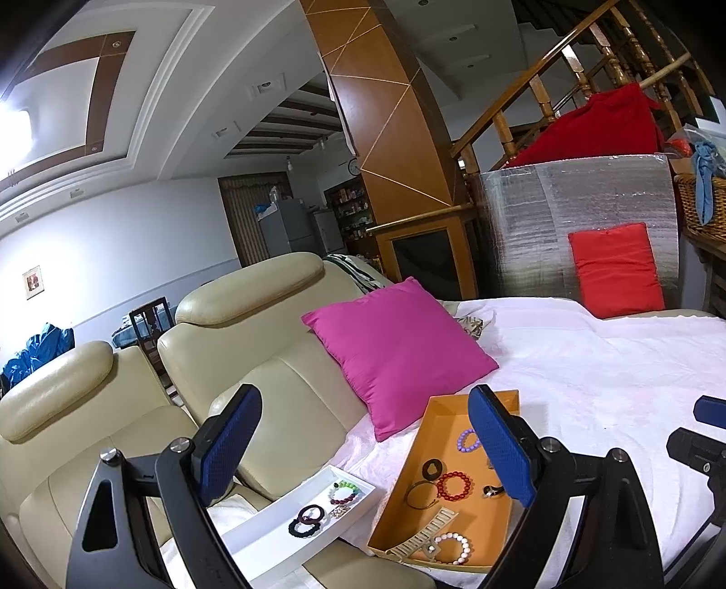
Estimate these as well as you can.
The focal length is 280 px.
sensor-to-surface at (x=477, y=451) distance ... 18.0 inches
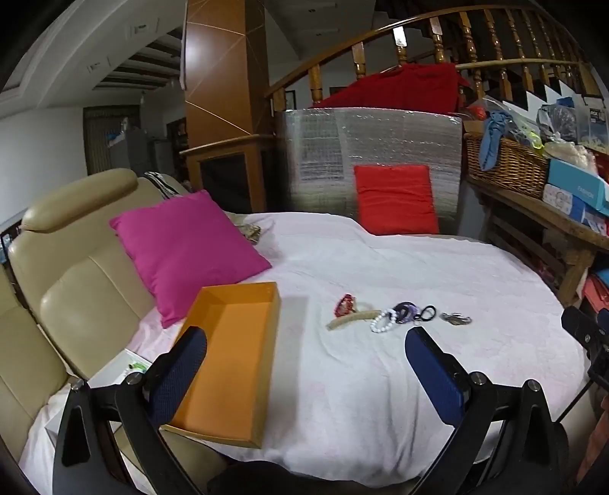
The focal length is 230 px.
sensor-to-surface at (x=162, y=142) distance ... 151.3 inches
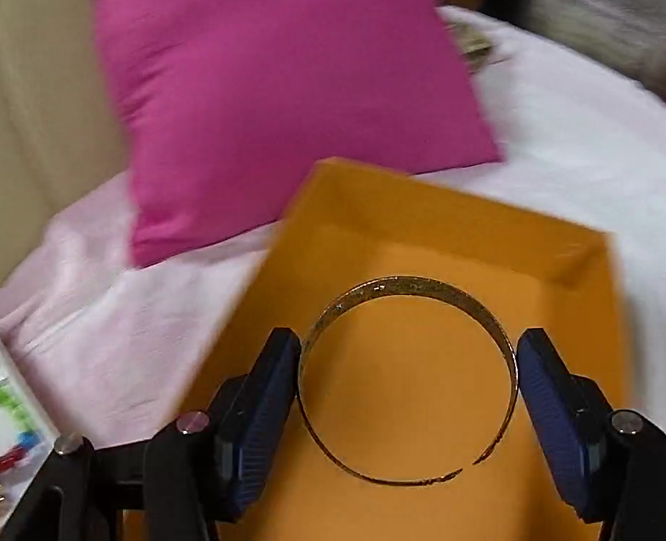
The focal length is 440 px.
sensor-to-surface at (x=513, y=242) distance ... 10.9 inches
